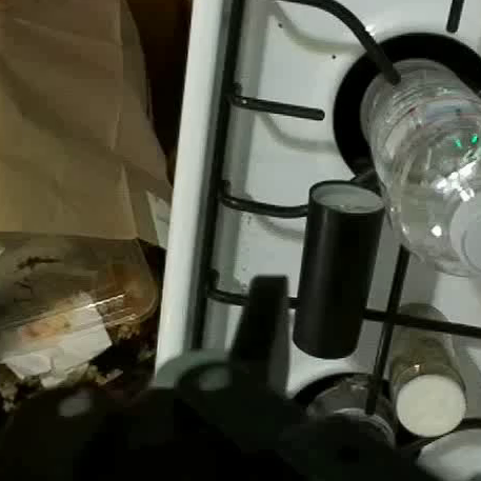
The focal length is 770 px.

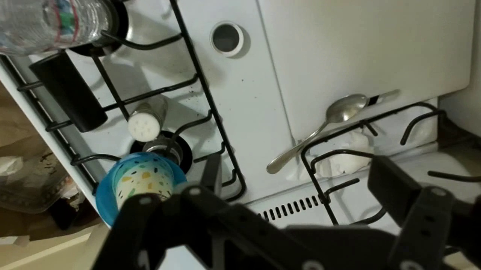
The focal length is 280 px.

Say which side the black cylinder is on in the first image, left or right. right
